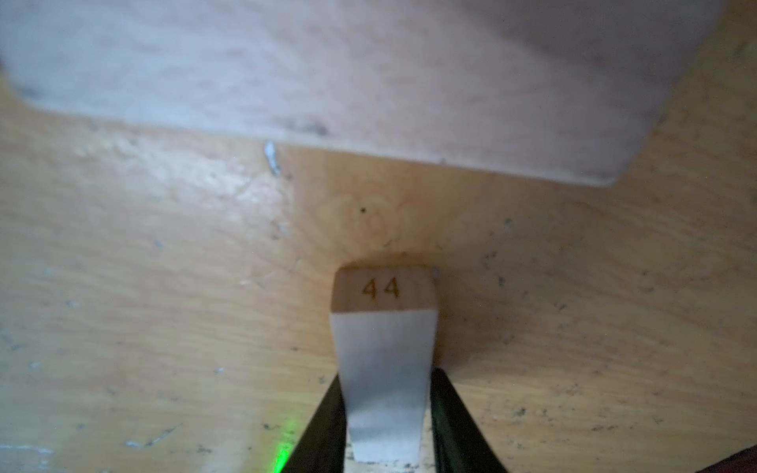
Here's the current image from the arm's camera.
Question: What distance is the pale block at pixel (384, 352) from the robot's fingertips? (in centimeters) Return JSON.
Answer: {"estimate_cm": 3.8}

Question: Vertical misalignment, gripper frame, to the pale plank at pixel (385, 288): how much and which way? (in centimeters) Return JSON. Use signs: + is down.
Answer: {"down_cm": -4.9}

